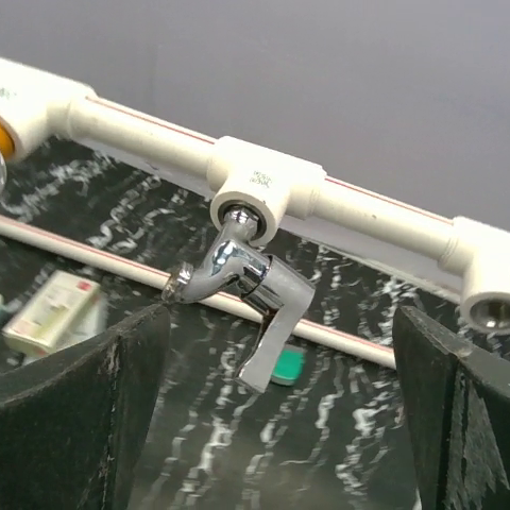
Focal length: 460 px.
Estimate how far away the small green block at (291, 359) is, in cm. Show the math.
Actual span ≈ 5.5 cm
Opposite edges: (283, 384), (296, 346)
Apparent span = √((296 − 283)² + (384 − 346)²) = 40 px
Distance from the camera = focal length × actual span / apparent span = 460 × 5.5 / 40 = 63.2 cm
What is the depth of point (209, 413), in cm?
55.9
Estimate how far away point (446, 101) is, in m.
0.639
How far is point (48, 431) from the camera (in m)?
0.078
